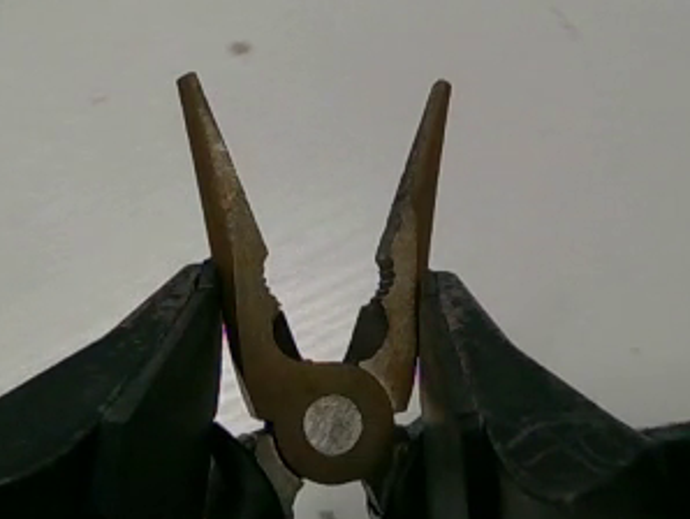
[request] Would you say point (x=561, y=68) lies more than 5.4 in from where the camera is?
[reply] Yes.
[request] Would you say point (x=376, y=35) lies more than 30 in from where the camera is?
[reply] No.
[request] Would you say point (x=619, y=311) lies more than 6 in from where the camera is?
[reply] Yes.
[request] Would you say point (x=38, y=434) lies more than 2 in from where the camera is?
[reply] Yes.
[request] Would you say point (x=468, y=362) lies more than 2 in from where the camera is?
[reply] Yes.
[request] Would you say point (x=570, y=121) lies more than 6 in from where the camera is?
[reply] Yes.
